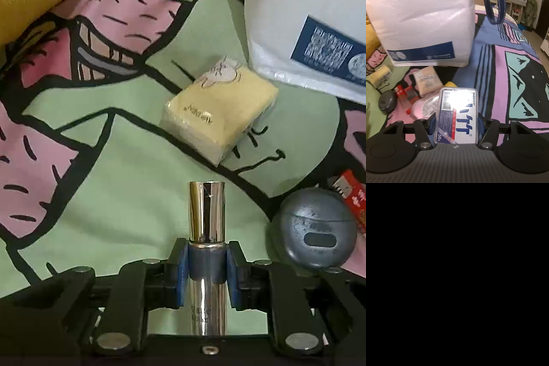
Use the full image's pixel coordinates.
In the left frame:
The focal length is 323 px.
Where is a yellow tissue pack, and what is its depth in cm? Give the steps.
Pixel: (218, 114)
Edges: (192, 83), (246, 132)
Span in pixels = sqrt((246 - 192)^2 + (132 - 83)^2) = 73 px
True span: about 5.1 cm
Depth = focal length * true span / span in pixels = 323 * 5.1 / 73 = 22.6 cm
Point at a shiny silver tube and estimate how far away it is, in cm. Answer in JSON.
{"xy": [206, 209], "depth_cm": 13.6}
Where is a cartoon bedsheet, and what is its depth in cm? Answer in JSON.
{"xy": [109, 175], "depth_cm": 21.1}
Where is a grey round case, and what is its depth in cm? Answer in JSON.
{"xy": [313, 233], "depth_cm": 19.8}
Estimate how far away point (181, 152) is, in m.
0.226
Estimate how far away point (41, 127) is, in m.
0.212
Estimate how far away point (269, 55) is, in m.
0.253
